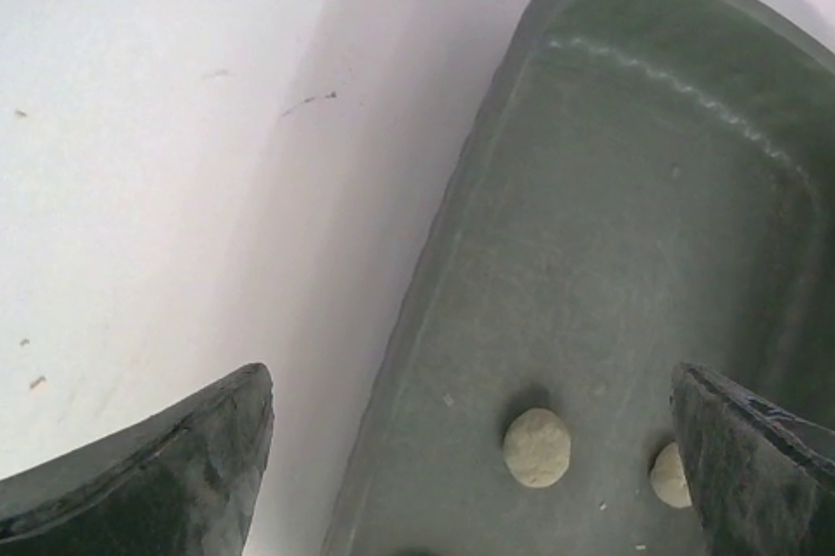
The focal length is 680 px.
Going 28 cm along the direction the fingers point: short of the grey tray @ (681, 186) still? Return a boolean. False
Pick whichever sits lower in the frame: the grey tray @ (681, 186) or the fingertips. The fingertips.
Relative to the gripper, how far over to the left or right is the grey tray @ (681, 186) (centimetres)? 10.8 cm right.
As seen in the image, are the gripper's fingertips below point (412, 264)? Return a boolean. True.
